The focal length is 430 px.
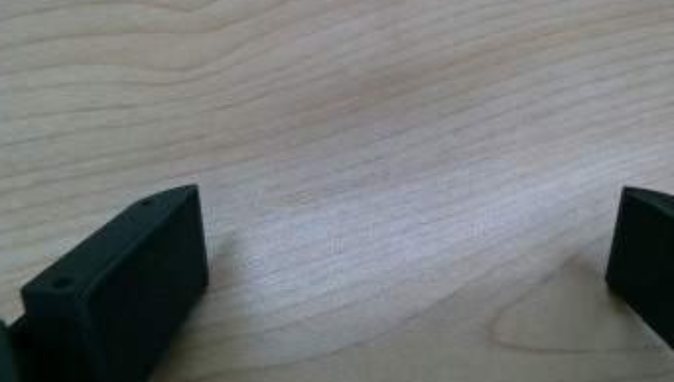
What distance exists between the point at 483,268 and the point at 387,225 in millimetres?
24

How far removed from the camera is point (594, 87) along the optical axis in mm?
116

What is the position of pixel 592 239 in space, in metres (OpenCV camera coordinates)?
(0.061, 0.012, 0.098)

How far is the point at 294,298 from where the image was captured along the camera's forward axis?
98 millimetres

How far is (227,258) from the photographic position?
0.103m

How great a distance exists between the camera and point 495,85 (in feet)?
0.388

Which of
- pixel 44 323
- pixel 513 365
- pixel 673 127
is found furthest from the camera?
pixel 673 127

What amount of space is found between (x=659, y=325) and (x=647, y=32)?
96 millimetres

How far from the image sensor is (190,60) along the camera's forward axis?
12.9 centimetres

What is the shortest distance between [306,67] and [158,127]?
0.145 ft

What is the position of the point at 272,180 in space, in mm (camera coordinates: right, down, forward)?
(-16, -3, 110)

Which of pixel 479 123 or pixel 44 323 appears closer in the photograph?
pixel 44 323

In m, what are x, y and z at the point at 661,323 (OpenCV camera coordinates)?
(0.057, 0.024, 0.072)

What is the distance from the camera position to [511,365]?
88 mm

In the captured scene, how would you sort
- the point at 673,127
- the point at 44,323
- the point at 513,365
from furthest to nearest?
the point at 673,127 → the point at 513,365 → the point at 44,323

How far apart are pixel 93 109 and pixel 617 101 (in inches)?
5.79

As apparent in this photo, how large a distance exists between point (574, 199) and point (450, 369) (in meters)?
0.051

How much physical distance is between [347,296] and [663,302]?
60 mm

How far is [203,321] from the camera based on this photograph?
0.097 metres

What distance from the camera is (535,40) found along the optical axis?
0.124 m

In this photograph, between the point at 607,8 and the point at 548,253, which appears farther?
the point at 607,8

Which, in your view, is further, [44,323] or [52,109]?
[52,109]

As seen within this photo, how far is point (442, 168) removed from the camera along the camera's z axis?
0.355 feet
